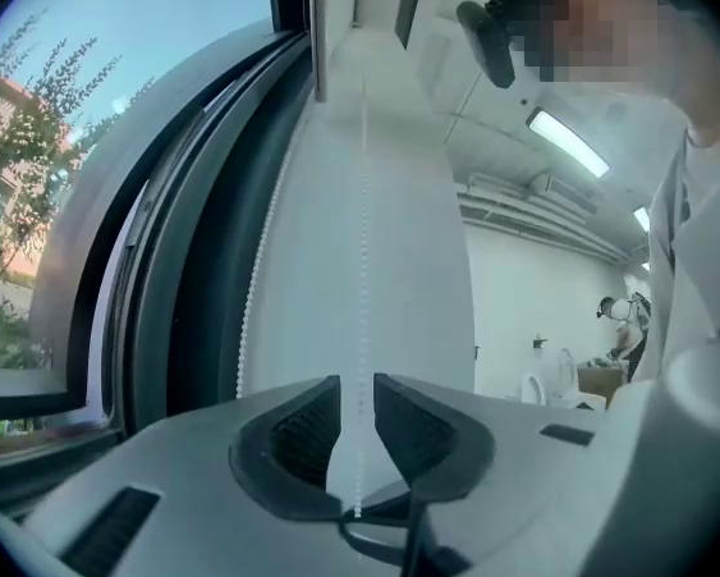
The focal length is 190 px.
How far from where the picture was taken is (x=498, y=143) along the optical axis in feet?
4.350

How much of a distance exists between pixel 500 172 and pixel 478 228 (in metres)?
0.689

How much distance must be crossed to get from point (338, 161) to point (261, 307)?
194 millimetres

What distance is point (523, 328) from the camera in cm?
178.7

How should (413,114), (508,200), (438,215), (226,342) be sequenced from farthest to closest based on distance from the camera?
(508,200) → (413,114) → (438,215) → (226,342)

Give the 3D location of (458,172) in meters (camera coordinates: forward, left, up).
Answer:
(1.749, -1.056, 1.233)

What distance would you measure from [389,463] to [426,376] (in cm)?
9.2

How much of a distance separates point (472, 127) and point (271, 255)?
6.643ft

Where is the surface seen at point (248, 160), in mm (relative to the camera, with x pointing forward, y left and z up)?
(161, 115, 134)

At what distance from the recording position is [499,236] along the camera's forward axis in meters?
2.070

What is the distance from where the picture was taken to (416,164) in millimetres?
225

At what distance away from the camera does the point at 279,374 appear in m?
0.156

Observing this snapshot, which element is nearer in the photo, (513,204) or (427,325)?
(427,325)

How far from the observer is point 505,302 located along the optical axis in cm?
185.2

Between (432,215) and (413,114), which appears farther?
(413,114)

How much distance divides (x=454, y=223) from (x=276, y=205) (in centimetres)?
20.4

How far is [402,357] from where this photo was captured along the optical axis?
0.169 metres

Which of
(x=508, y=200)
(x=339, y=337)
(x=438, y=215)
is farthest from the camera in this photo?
(x=508, y=200)

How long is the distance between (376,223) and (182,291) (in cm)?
19.3

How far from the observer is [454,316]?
181mm

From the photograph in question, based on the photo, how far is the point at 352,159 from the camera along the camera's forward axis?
21.7 centimetres

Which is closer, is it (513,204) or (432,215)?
(432,215)

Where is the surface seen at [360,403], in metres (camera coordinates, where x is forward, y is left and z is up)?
(0.156, -0.001, -0.102)
